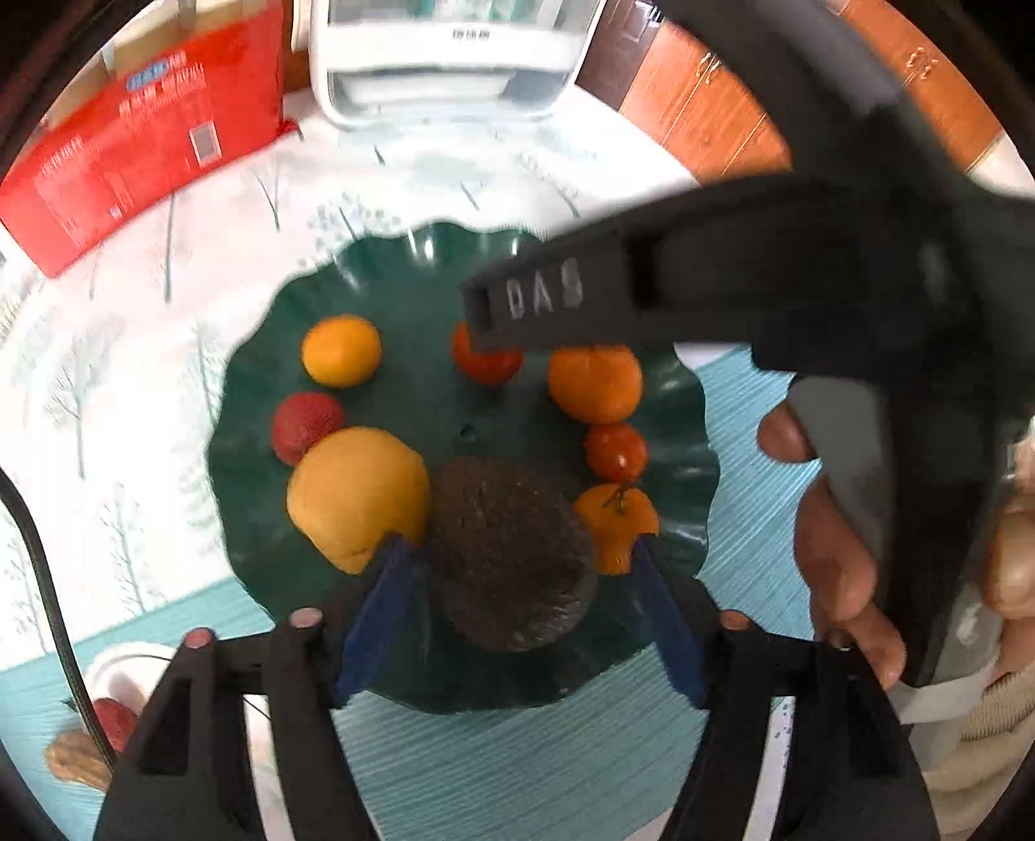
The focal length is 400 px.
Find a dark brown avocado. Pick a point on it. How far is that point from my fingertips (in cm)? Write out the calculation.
Where the fingertips would meet: pixel (514, 542), depth ≈ 13.1 cm
Dark brown avocado: pixel (508, 547), depth ≈ 11.7 cm
Ahead = object depth − fingertip depth = 11.7 − 13.1 = -1.4 cm
Right of the fingertips ≈ -0.2 cm
Down from the fingertips ≈ -0.2 cm
Straight-line distance = √(ahead² + right² + down²) = √((-1.4)² + (-0.2)² + (-0.2)²) = 1.4 cm
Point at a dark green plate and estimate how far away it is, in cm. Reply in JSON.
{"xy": [400, 281], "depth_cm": 19.4}
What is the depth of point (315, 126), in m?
0.255
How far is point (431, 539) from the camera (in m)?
0.125
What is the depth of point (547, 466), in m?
0.185
